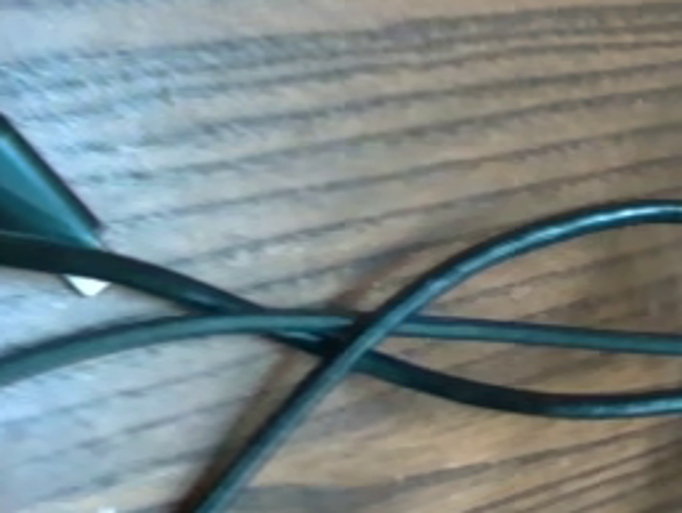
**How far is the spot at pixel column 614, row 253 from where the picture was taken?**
20.3 cm

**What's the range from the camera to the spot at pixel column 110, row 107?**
14.8 cm

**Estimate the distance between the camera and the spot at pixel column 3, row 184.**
13.4 cm

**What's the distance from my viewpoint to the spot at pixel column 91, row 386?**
14.5 cm

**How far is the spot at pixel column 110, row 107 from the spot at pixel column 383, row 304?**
5.9 cm

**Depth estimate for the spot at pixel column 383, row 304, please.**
17.0 cm

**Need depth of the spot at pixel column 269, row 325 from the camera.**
15.6 cm

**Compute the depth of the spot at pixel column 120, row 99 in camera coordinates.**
14.9 cm

